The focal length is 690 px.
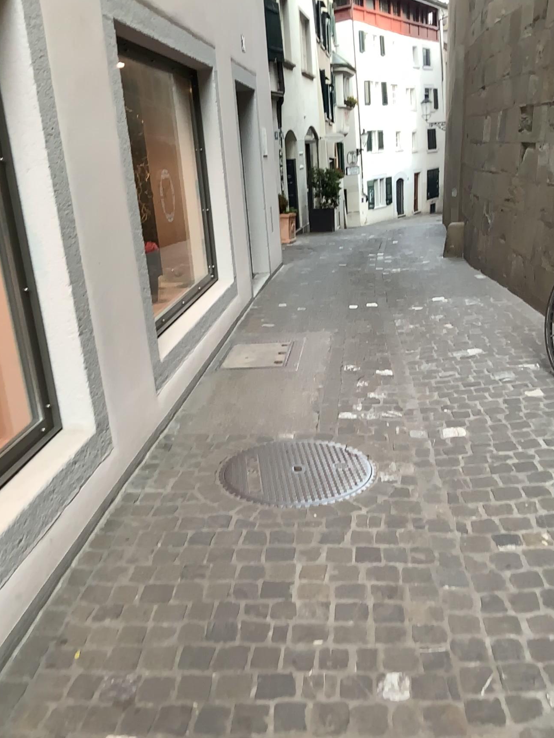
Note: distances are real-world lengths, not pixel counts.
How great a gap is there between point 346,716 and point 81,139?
2.38 metres

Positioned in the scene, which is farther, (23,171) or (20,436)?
(20,436)

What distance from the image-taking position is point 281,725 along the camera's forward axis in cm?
179

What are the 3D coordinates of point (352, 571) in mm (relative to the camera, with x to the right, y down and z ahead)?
(267, 715, 2415)

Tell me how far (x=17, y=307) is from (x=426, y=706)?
2.03 m

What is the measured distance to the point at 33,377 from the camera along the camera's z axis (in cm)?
278

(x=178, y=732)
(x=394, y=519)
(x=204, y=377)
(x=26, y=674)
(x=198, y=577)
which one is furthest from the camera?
(x=204, y=377)

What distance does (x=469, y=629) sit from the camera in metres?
2.09

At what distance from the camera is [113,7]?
333cm

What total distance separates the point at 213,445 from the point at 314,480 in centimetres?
67

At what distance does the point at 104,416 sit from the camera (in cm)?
297

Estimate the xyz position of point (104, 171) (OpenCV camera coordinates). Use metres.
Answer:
(-0.75, -0.86, 3.02)

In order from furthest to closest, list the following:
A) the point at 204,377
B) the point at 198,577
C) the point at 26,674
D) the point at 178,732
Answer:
the point at 204,377, the point at 198,577, the point at 26,674, the point at 178,732

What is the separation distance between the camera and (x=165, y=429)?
3.74m

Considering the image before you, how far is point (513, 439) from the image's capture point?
332 centimetres

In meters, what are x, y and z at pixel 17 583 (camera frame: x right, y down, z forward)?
(-0.81, 0.67, 2.15)

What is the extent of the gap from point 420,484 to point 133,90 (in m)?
3.04

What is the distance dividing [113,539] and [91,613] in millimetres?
455

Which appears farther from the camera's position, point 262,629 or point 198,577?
point 198,577

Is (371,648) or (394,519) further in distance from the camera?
(394,519)

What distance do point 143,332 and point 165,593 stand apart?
1482 millimetres

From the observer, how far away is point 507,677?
1.88m

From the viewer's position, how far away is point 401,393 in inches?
161
